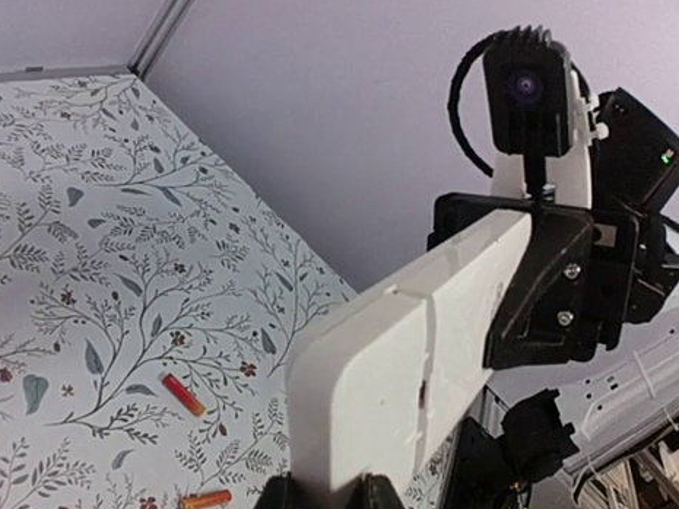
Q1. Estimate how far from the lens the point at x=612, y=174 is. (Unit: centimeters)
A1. 25 centimeters.

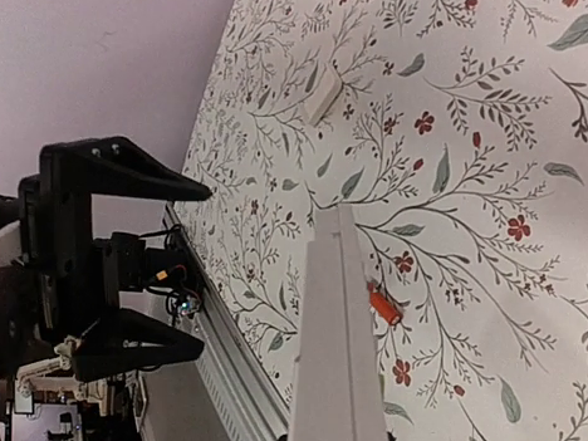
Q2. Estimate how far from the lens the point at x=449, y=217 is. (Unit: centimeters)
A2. 25 centimeters.

